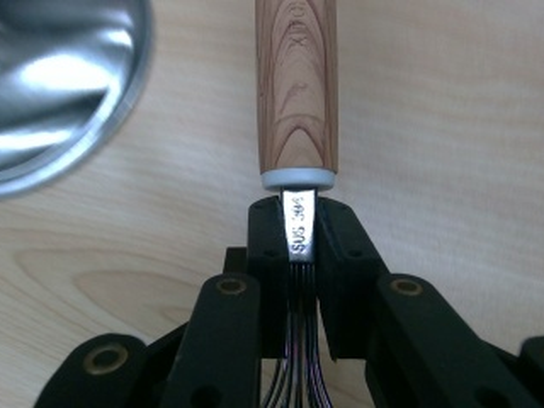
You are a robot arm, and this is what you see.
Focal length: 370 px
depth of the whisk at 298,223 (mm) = 96
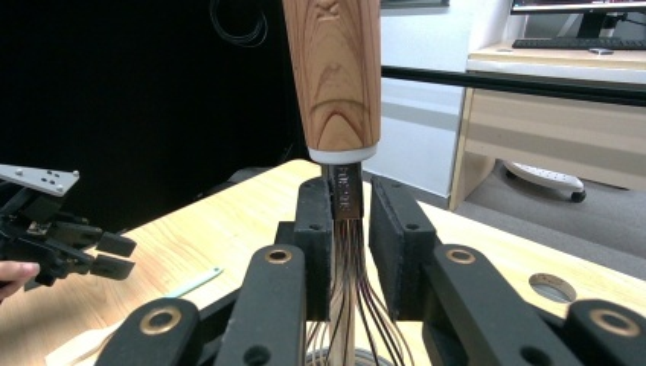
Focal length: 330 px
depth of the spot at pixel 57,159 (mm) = 1195
